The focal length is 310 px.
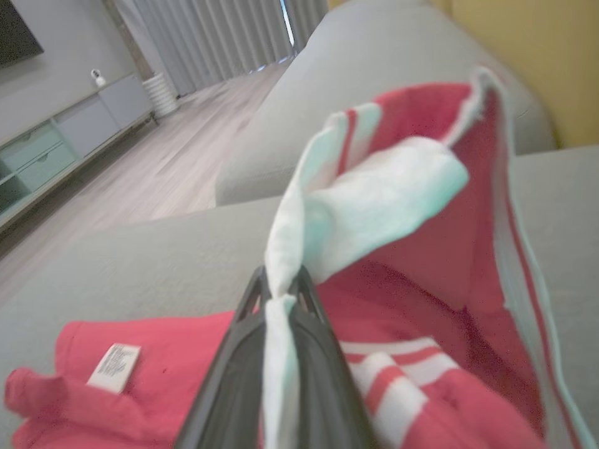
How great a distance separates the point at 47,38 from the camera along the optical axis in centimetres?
226.7

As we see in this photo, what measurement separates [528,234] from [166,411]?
0.262m

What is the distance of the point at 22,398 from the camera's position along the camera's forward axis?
7.06 inches

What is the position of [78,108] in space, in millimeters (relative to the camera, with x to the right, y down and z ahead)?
(-1630, -858, 2191)

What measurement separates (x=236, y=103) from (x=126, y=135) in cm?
132.2

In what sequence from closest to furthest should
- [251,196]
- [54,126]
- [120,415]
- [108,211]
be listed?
[120,415] → [251,196] → [108,211] → [54,126]

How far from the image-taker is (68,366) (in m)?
0.216

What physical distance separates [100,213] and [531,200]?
6.219 feet

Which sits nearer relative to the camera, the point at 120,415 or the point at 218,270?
the point at 120,415

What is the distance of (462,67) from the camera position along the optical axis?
22.98 inches

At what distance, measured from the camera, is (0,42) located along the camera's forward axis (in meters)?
1.911

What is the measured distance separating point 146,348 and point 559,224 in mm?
296

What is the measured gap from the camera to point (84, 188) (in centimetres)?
215.4

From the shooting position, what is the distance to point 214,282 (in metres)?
0.274

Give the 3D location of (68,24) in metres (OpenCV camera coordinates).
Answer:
(-1.899, -1.664, 2.454)

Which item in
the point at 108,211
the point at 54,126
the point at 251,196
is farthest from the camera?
the point at 54,126

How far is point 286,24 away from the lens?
127.82 inches

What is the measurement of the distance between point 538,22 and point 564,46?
0.100 metres

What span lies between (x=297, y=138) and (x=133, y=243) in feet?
1.061

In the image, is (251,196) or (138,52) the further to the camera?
(138,52)

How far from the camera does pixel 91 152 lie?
7.391 ft

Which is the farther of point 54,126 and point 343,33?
point 54,126

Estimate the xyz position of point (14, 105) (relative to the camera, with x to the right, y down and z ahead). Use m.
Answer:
(-1.951, -0.824, 1.974)
